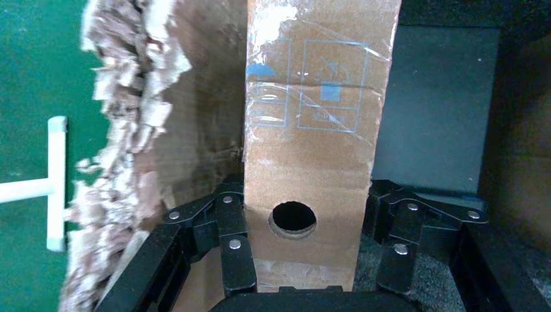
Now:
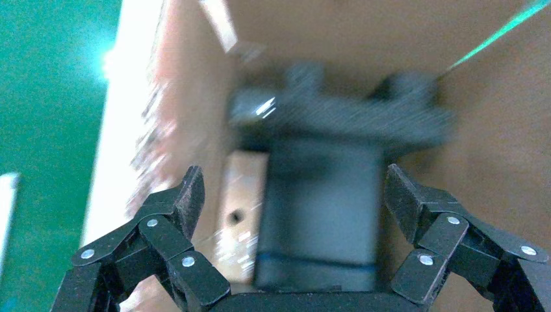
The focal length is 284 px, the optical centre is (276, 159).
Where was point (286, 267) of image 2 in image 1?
hidden
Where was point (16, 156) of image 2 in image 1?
[20, 54]
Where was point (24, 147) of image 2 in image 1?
[25, 41]
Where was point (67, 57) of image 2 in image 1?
out of view
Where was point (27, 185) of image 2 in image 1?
[38, 90]
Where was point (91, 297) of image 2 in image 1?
on the gripper
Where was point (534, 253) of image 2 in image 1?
on the gripper
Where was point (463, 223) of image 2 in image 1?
on the gripper
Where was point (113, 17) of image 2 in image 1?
out of view
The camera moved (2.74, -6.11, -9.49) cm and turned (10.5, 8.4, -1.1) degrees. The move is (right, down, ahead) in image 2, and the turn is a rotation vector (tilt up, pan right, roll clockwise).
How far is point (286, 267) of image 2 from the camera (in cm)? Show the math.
Match in image 1: hidden, so can't triangulate
Estimated depth ≈ 39.6 cm
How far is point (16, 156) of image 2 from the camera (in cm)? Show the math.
Match in image 1: (20, 54)
Lens distortion: small
Corrected for the turn = (20, 54) rotated by (-10.5, -8.4, 1.1) degrees = (-47, 93)
Disparity in x = -47 - 16 = -63 px
Pixels from centre = -47 - 276 = -323 px
Depth = (focal length · move right - pixels from centre · move ahead) / disparity = (284 · 2.74 - (-323) · (-9.49)) / (-63) = (778.16 - 3065.27) / (-63) = -2287.11 / (-63) = 36.3 cm
